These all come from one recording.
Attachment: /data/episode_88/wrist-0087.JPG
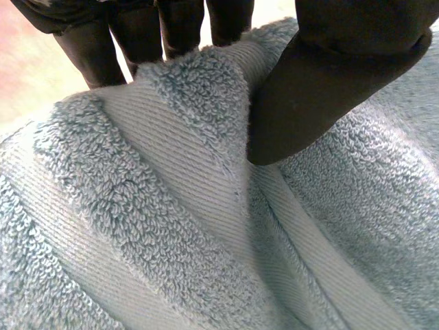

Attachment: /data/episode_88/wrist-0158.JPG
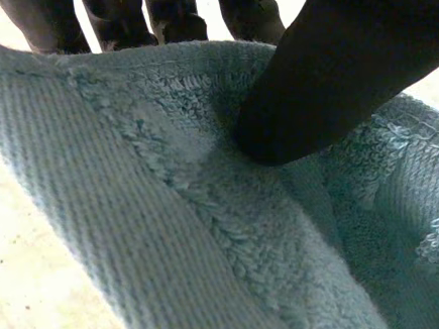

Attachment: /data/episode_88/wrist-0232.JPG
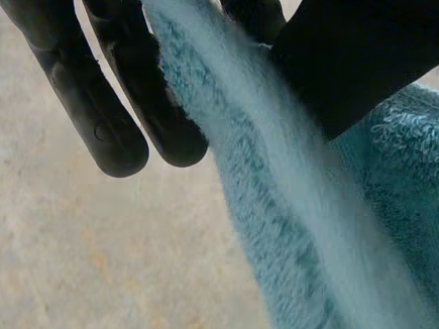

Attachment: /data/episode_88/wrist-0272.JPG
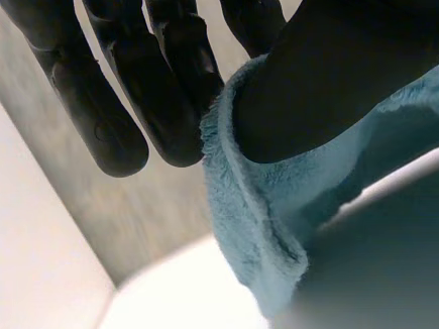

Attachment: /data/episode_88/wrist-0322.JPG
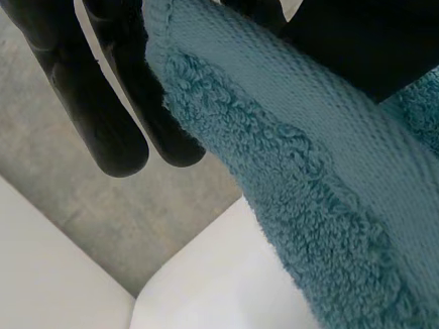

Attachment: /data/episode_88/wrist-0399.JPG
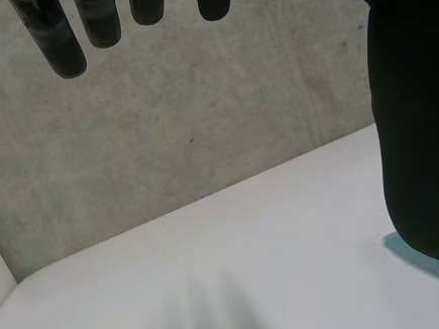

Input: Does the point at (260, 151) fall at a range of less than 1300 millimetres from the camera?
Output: Yes.
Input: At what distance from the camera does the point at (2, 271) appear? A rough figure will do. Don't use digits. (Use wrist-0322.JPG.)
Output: Three hundred eighty-four millimetres.
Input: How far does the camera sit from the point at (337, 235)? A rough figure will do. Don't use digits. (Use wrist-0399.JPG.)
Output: Three hundred eighty millimetres.
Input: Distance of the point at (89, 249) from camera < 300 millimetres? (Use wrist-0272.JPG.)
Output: No.
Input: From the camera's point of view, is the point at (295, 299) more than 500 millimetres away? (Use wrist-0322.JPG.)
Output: No.
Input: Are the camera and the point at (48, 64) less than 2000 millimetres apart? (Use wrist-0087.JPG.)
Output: Yes.
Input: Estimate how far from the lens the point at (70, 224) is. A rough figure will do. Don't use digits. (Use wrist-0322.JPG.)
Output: Five hundred thirty-seven millimetres.
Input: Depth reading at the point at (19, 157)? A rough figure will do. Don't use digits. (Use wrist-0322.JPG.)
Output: Five hundred fourteen millimetres.
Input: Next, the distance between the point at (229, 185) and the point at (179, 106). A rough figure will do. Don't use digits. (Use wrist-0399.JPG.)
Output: One hundred fifty-nine millimetres.
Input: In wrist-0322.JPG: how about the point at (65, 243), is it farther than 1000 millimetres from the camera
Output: No.
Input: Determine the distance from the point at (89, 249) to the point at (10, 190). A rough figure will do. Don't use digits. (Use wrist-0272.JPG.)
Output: One hundred sixty-one millimetres.
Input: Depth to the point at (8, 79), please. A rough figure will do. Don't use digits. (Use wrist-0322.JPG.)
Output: Four hundred ninety-four millimetres.
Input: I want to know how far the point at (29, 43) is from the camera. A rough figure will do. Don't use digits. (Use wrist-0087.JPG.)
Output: Eight hundred two millimetres.
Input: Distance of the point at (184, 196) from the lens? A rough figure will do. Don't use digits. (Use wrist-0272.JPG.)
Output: Six hundred thirty-seven millimetres.
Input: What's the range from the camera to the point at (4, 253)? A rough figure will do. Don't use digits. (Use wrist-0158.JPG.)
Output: Six hundred ninety-five millimetres.
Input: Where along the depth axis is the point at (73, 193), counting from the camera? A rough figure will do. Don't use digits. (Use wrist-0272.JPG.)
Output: Six hundred thirty-three millimetres.
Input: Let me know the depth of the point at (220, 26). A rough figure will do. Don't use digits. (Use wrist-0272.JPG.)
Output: Five hundred ninety-three millimetres.
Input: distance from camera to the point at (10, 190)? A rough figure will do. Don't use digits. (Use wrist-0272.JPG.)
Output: Five hundred eighteen millimetres.
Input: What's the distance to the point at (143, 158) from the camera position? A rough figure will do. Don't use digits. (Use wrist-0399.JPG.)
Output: Six hundred fifty-nine millimetres.
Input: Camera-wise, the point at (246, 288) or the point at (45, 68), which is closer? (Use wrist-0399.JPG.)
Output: The point at (246, 288).
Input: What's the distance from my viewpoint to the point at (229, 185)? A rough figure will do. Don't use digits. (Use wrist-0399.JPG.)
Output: Six hundred eighty-six millimetres.
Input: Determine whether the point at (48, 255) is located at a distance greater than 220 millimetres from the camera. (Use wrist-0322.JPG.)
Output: Yes.
